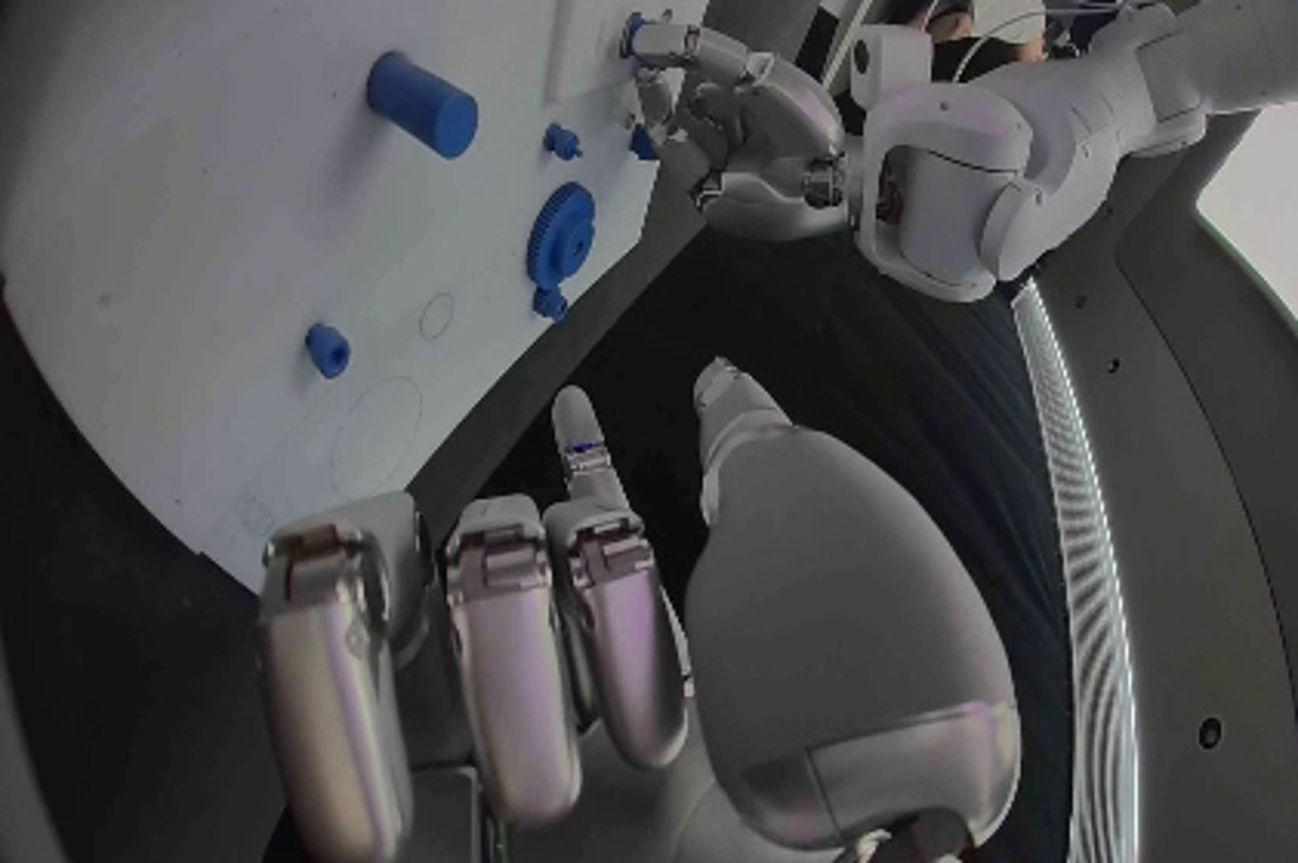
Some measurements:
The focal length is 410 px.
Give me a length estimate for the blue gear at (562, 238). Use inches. 3.0 inches
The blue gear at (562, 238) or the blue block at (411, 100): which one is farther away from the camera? The blue gear
